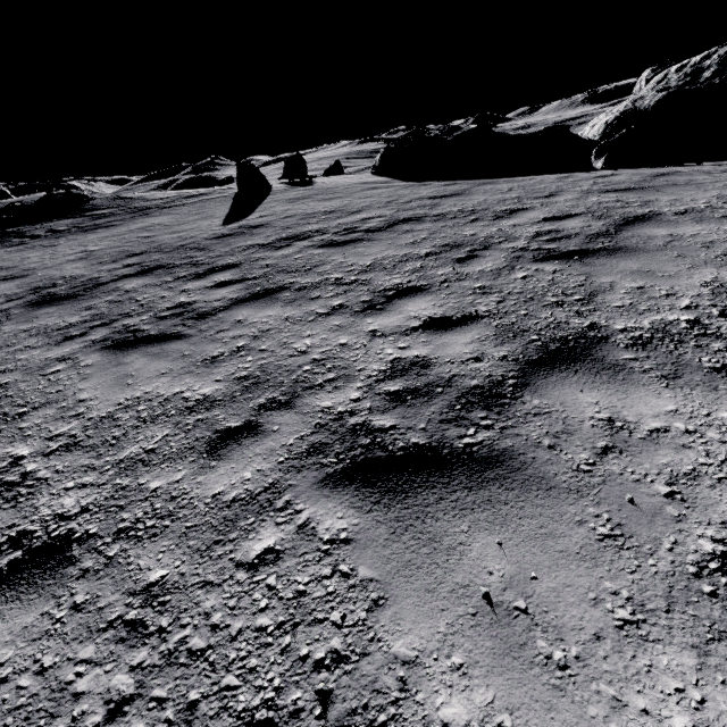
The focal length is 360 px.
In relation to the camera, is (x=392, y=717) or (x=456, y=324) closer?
(x=392, y=717)

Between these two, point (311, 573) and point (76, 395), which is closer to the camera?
point (311, 573)

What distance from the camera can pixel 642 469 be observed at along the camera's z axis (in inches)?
79.0

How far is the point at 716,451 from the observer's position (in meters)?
2.03

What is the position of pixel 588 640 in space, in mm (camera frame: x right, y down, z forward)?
(884, 1084, 1425)

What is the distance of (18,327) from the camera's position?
239 inches

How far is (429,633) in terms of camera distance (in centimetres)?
153

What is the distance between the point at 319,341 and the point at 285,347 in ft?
1.23

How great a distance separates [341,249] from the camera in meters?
6.86

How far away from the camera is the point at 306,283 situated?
557 centimetres

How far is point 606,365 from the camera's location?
9.25ft

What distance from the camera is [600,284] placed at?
397 cm

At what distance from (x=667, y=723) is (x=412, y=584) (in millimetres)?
937

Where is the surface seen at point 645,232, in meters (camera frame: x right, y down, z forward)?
(3.93, -1.83, 5.07)

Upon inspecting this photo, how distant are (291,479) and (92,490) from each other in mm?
1485

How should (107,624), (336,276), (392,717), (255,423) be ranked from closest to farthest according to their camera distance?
(392,717) < (107,624) < (255,423) < (336,276)

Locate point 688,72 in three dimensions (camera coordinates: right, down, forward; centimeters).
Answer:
(1432, -1282, 1599)

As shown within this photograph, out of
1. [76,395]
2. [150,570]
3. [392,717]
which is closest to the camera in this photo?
[392,717]

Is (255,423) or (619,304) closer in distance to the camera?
(255,423)

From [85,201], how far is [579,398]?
27.8m

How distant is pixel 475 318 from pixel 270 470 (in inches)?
99.1

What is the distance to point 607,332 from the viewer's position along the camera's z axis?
126 inches

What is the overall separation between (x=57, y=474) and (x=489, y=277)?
4.76 metres
